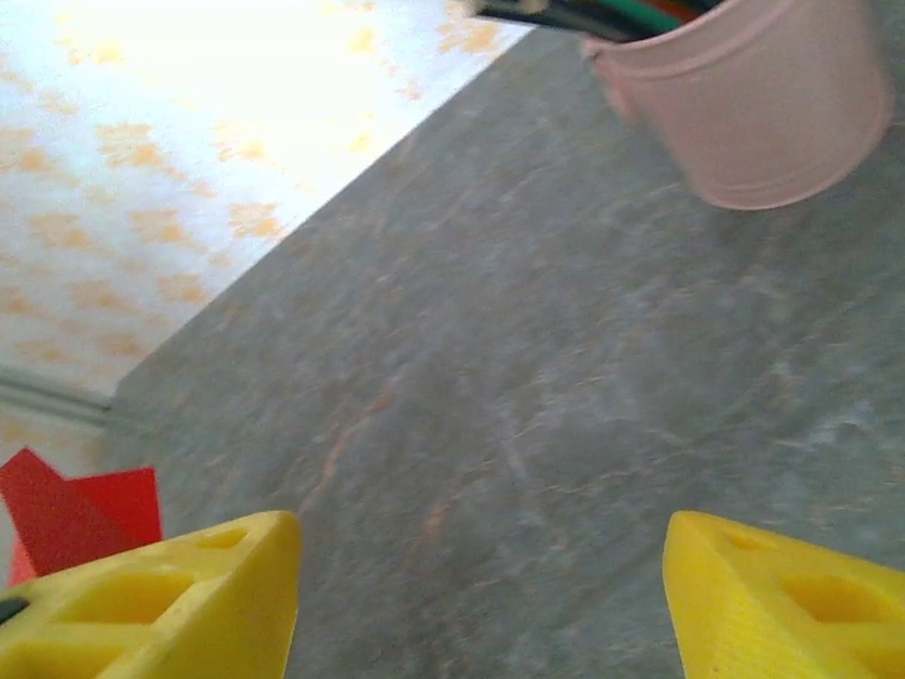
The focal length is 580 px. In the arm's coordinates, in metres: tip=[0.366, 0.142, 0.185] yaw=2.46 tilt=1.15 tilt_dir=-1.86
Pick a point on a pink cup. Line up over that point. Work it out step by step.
Pink cup: at (774, 103)
Spot straight below the gripper: (797, 611)
Gap right in the picture ≈ 0.054 m (as if seen from straight overhead; perspective puts the point's pixel left of the landing spot)
Gap up in the picture ≈ 0.164 m
Picture right, in the arm's axes = (cos(yaw), sin(yaw)) = (cos(2.46), sin(2.46)) = (-0.777, 0.630)
Picture up, in the arm's axes = (-sin(yaw), cos(yaw)) = (-0.630, -0.777)
Move = gap right × picture right + gap up × picture up = 0.054 × (-0.777, 0.630) + 0.164 × (-0.630, -0.777) = (-0.145, -0.093) m
Target = tip + move = (0.366, 0.142) + (-0.145, -0.093) = (0.221, 0.049) m
Length of the move = √((-0.145)² + (-0.093)²) = 0.172 m
Lined up already (within 0.02 m)? 0.172 ≥ 0.02, so no
